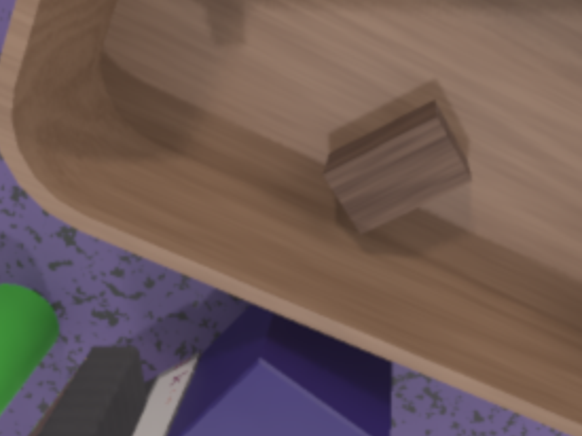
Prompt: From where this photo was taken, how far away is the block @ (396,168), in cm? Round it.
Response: 19 cm

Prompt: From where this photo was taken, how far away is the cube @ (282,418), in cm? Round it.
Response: 20 cm

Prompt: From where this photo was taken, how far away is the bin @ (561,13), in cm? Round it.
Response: 18 cm

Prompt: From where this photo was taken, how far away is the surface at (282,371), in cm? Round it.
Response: 20 cm

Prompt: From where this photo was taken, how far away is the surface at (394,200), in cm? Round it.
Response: 20 cm

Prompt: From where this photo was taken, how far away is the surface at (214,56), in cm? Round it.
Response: 20 cm

